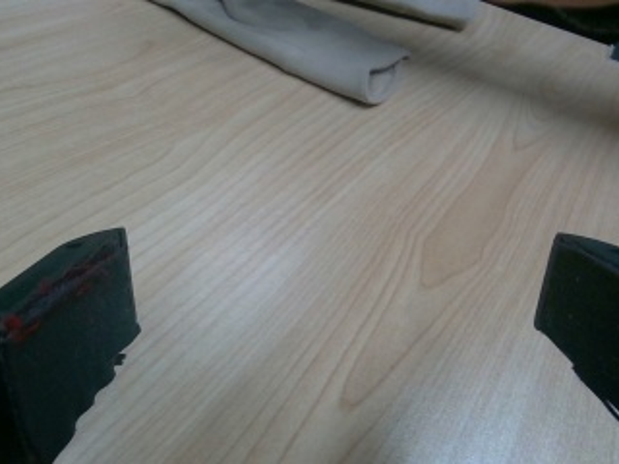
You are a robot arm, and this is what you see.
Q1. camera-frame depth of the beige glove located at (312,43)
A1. 26.8 centimeters

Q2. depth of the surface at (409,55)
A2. 30.9 centimeters

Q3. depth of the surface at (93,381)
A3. 7.4 centimeters

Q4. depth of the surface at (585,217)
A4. 20.9 centimeters

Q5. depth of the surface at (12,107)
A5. 19.9 centimeters

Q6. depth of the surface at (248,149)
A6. 20.5 centimeters

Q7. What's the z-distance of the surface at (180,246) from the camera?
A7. 15.8 centimeters

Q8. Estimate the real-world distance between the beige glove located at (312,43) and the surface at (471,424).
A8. 23.2 centimeters

